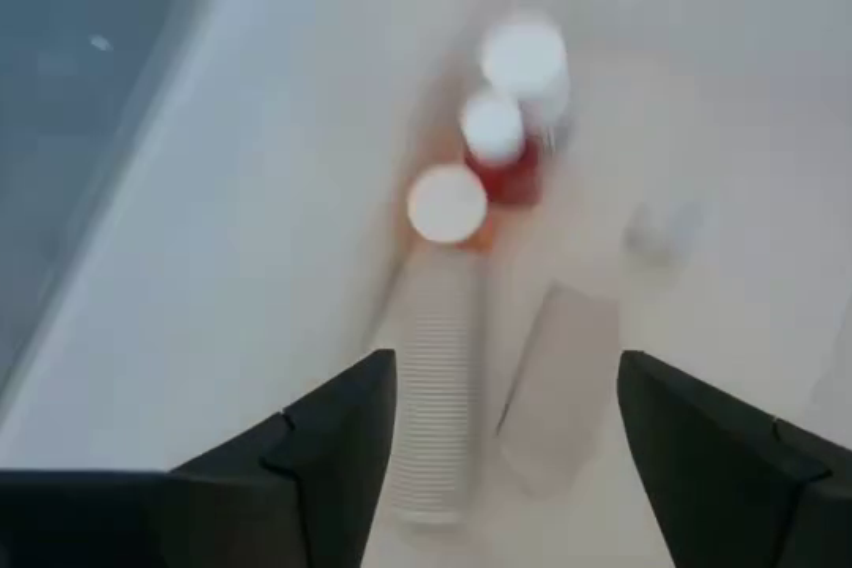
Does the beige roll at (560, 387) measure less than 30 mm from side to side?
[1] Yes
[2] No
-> [2]
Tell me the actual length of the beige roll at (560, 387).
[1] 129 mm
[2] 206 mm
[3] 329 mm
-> [1]
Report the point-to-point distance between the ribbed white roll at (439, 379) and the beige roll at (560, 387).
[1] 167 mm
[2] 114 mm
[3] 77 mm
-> [3]
